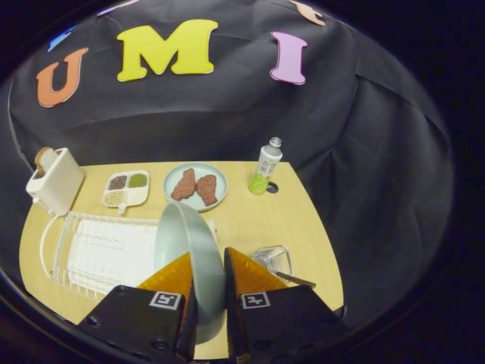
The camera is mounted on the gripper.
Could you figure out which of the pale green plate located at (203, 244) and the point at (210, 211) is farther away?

The farther one is the point at (210, 211).

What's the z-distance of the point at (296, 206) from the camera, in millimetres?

Somewhere near 532 millimetres.

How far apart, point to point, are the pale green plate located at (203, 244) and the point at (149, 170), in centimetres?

I get 53.4 centimetres.

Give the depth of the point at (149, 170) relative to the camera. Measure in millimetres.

529 millimetres, roughly.

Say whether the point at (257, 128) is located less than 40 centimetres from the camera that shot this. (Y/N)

N.

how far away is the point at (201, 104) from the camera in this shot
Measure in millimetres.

It's 527 millimetres away.

